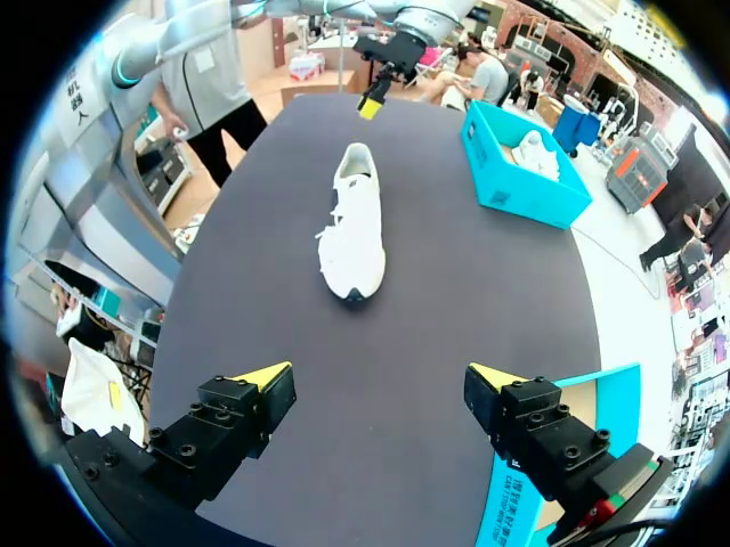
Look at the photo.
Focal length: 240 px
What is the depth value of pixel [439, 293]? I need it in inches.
16.2 inches
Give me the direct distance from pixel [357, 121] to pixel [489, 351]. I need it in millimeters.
739 millimeters
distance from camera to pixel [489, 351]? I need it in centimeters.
37.4 centimeters
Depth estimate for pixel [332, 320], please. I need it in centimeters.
37.5 centimeters
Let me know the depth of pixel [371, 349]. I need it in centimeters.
36.1 centimeters
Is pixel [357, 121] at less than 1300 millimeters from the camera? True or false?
true
